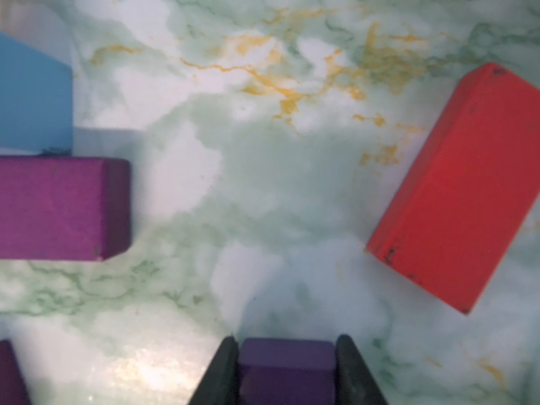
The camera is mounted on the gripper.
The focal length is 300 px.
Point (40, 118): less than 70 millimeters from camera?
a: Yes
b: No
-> b
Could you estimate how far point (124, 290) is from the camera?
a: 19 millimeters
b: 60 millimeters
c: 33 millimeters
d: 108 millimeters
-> d
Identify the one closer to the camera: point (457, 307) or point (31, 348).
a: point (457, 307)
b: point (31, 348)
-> a
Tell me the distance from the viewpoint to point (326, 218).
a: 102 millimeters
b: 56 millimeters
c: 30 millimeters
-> a
